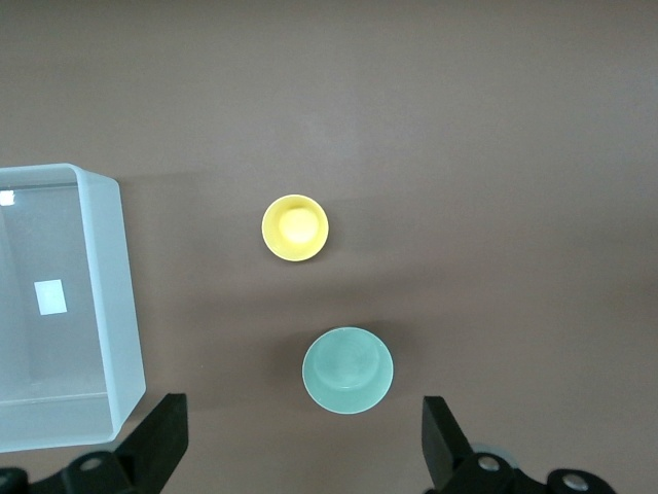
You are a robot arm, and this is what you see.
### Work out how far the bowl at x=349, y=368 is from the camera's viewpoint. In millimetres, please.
567

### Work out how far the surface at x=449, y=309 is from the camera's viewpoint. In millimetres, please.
562

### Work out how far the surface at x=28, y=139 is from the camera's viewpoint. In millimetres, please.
513

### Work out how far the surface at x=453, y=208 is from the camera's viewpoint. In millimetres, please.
545

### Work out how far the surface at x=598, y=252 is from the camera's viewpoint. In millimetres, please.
560

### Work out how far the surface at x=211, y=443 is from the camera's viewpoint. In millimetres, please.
573

